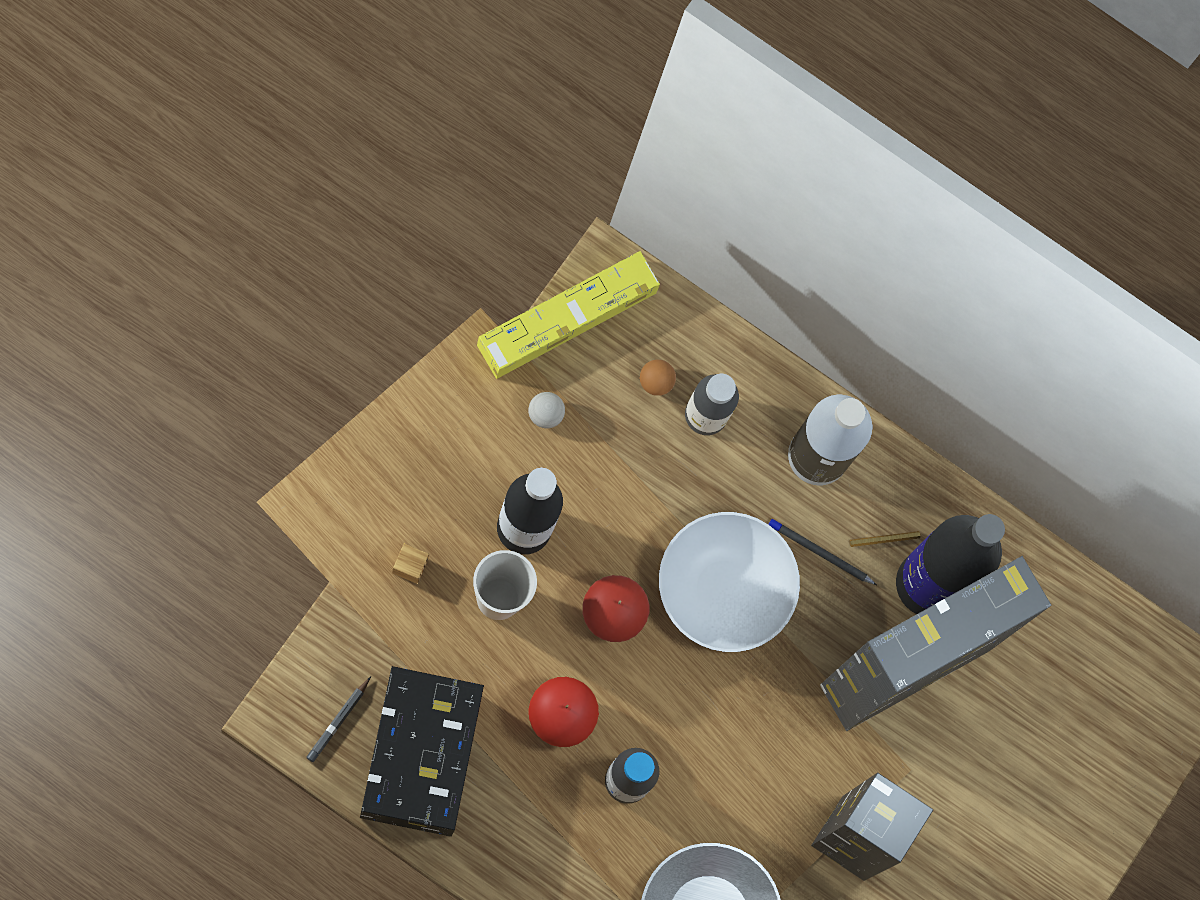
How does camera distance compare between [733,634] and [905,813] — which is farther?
[733,634]

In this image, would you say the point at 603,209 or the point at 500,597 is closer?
the point at 500,597

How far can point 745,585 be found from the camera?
11.271ft

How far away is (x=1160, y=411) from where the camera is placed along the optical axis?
3263 mm

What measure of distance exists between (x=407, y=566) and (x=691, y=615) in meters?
0.31

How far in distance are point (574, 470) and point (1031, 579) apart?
547mm

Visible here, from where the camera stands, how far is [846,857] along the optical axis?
10.902 ft

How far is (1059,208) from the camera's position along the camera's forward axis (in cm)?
452.3

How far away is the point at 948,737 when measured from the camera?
11.239 ft

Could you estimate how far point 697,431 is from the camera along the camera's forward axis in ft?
11.38

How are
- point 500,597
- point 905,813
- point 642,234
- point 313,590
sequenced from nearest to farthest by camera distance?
point 905,813
point 500,597
point 642,234
point 313,590

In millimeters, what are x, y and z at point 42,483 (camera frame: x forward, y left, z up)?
(4289, 756, -45)

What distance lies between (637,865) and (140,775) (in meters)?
1.07

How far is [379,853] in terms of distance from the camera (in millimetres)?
4223

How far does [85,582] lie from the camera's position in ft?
13.99

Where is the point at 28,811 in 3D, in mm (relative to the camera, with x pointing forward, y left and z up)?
(4190, 757, -479)

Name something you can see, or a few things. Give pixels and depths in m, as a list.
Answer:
- box [872,827]: 3.185 m
- bottle [830,439]: 3.320 m

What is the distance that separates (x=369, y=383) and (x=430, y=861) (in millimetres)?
1161
